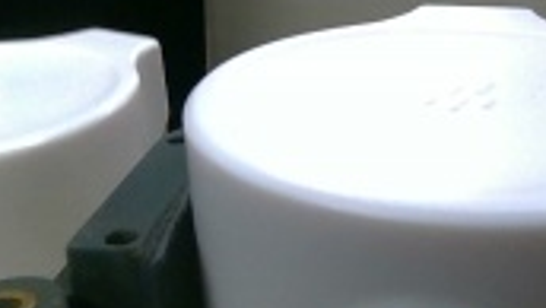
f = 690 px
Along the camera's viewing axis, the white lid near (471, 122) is 7 centimetres out.
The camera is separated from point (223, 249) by 7 centimetres.
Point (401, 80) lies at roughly 8 centimetres from the camera.
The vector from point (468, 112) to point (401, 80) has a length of 1 centimetre.
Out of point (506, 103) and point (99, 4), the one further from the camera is point (99, 4).
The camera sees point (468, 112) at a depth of 7 centimetres.
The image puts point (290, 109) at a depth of 8 centimetres.
